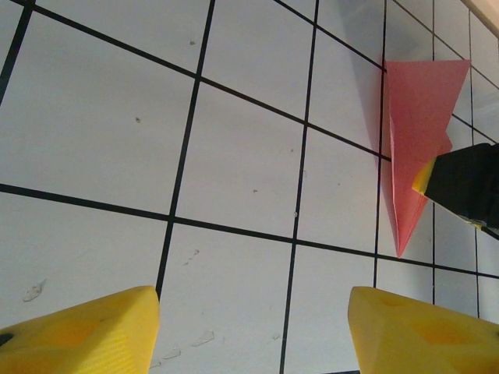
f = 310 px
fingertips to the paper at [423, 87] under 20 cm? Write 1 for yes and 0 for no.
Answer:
0
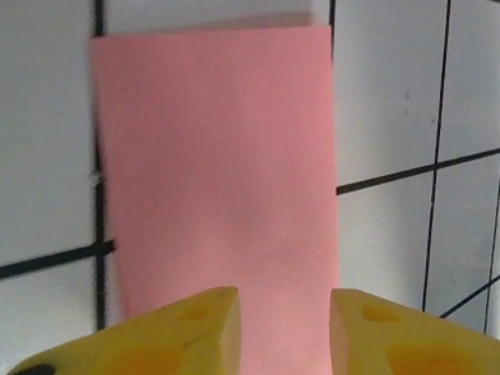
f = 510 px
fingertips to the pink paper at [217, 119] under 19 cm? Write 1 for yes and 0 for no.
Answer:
1
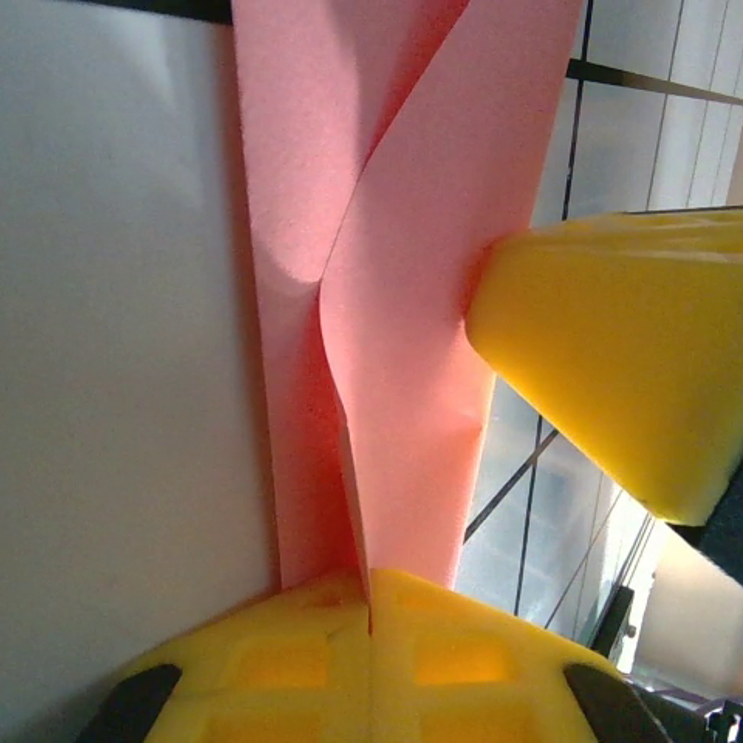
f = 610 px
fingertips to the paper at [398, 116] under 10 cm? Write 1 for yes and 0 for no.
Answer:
1
